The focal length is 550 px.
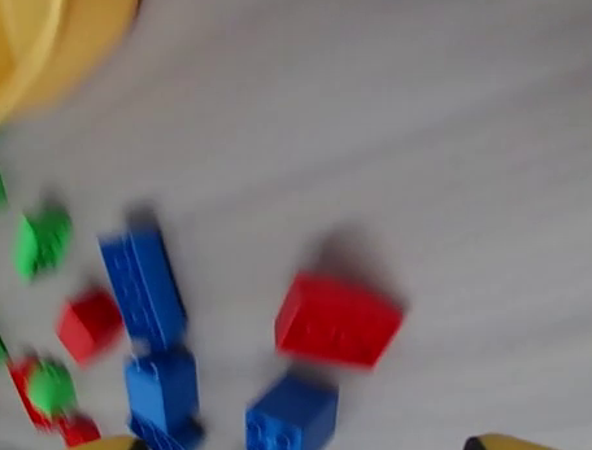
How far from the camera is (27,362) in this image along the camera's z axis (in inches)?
16.93

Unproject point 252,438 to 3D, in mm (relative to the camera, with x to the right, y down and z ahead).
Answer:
(-22, 105, 253)

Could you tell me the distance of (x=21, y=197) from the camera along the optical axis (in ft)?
1.241

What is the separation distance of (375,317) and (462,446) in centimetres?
8.3

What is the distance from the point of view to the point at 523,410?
0.219 meters

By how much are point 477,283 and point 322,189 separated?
0.256 feet

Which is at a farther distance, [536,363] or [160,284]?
[160,284]

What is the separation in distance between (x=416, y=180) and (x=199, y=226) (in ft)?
0.397

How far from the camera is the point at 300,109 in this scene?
0.235 m

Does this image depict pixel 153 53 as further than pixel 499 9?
Yes

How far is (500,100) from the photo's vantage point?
0.191 meters

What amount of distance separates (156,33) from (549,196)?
205mm

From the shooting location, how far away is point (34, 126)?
0.347 meters

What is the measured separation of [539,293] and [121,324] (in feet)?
0.831

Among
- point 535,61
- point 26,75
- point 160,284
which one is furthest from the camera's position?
point 160,284

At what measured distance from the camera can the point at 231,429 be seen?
0.321 meters

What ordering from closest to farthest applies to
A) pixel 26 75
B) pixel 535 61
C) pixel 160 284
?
pixel 535 61
pixel 26 75
pixel 160 284

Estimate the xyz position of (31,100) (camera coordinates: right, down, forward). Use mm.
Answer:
(-148, -67, 274)

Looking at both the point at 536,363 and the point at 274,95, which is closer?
the point at 536,363

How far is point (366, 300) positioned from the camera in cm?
23.4

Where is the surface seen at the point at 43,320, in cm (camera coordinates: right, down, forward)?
(-20.7, 8.0, 40.9)

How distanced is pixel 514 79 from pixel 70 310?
282mm

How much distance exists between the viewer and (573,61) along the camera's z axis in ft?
0.563
